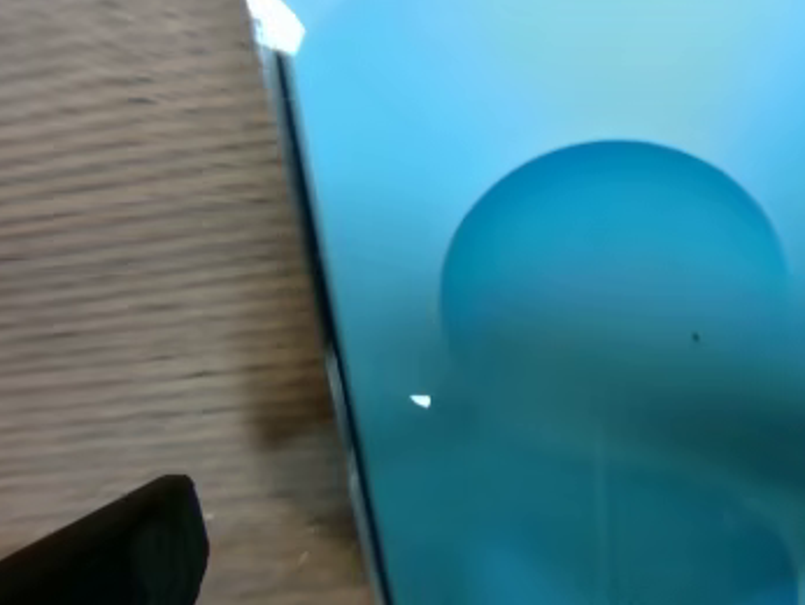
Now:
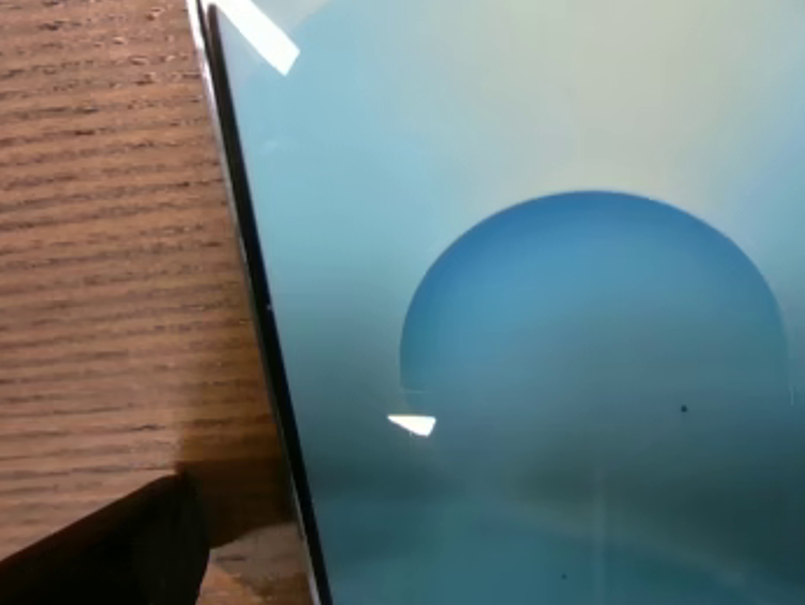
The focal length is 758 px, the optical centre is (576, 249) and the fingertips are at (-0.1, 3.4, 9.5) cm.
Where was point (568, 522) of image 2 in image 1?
[586, 444]
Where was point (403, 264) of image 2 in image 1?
[443, 212]
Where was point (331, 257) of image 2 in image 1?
[379, 207]
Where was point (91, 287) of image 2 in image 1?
[153, 243]
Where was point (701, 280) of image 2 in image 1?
[710, 220]
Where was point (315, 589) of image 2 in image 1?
[363, 523]
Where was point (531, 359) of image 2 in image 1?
[560, 297]
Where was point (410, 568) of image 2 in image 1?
[449, 490]
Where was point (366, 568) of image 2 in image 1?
[407, 492]
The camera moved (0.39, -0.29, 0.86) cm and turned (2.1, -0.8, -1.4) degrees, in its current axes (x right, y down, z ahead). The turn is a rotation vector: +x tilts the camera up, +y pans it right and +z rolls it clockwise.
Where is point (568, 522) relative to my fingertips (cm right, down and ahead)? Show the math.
Same point in image 1: (586, 444)
Lens distortion: small
Without the rotation = (586, 444) rotated by (-2.1, 0.8, 1.4) degrees = (592, 474)
Shift in y = 474 - 522 = -48 px
Pixels from centre = 474 - 249 = 225 px
Depth = (focal length · move down - pixels from centre · move ahead) / shift = (758 · (-0.29) - 225 · 0.86) / (-48) = (-219.82 - 193.5) / (-48) = -413.32 / (-48) = 8.6 cm
Right of the camera = (x - centre x) · depth / focal length = (568 - 576) · 8.6 / 758 = -0.1 cm
Down from the camera = (y - centre y) · depth / focal length = (522 - 249) · 8.6 / 758 = 3.1 cm
From the fingertips = (right, down, depth) - fingertips = (-0.1, 3.1, 8.6) - (-0.1, 3.4, 9.5) = (0.0, -0.3, -0.9) cm
Between the fingers? yes
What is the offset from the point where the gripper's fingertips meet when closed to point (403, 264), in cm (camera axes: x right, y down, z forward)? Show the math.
Same point in image 1: (443, 212)
Lens distortion: small
Without the rotation = (443, 212) rotated by (-2.1, 0.8, 1.4) degrees = (455, 237)
Shift in x = 455 - 403 = 52 px
Pixels from centre = 455 - 576 = -121 px
Depth = (focal length · move right - pixels from centre · move ahead) / shift = (758 · 0.39 - (-121) · 0.86) / 52 = (295.62 - (-104.06)) / 52 = 399.68 / 52 = 7.7 cm
Right of the camera = (x - centre x) · depth / focal length = (403 - 576) · 7.7 / 758 = -1.8 cm
Down from the camera = (y - centre y) · depth / focal length = (264 - 249) · 7.7 / 758 = 0.2 cm
From the fingertips = (right, down, depth) - fingertips = (-1.8, 0.2, 7.7) - (-0.1, 3.4, 9.5) = (-1.7, -3.2, -1.8) cm
Between the fingers? no
